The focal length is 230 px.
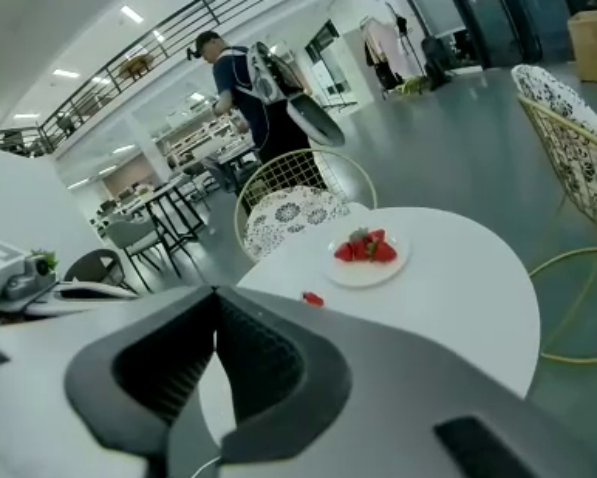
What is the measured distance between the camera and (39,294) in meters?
0.133

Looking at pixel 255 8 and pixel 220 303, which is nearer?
pixel 220 303

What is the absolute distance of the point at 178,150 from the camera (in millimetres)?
3898

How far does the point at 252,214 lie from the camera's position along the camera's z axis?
3.092ft

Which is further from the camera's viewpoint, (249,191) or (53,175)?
(53,175)

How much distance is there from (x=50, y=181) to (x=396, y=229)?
4.312 meters

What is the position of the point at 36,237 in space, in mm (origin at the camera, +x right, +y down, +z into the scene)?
(-3011, 199, 1691)

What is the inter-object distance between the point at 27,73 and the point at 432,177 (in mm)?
6657

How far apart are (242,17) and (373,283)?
477.2cm

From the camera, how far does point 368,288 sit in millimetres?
369

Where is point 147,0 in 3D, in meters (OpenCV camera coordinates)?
(-2.572, -4.522, 2.326)

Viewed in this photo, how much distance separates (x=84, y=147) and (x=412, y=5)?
6.743 m

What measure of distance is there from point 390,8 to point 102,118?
5698 millimetres

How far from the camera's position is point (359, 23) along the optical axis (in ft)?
10.716

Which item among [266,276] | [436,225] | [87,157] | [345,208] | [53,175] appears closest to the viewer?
[436,225]

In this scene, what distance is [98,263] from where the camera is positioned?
153.7 centimetres

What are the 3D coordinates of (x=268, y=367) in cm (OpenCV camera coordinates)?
(-0.8, 4.4, 8.0)

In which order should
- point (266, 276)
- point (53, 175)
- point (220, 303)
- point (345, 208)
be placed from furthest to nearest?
1. point (53, 175)
2. point (345, 208)
3. point (266, 276)
4. point (220, 303)

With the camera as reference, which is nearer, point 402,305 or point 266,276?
point 402,305

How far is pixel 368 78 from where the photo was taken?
3843 millimetres

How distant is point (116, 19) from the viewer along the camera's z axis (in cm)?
225.9

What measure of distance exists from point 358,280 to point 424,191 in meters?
1.635

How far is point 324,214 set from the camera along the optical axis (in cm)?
90.1
